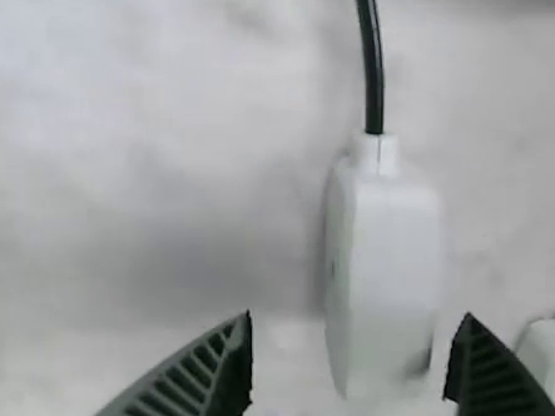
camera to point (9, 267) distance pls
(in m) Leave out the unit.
0.142
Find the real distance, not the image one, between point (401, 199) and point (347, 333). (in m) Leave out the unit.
0.031
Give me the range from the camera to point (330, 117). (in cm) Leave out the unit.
12.5
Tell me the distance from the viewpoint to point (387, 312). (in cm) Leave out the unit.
11.6
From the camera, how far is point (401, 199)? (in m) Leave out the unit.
0.111
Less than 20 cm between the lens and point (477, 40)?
Yes
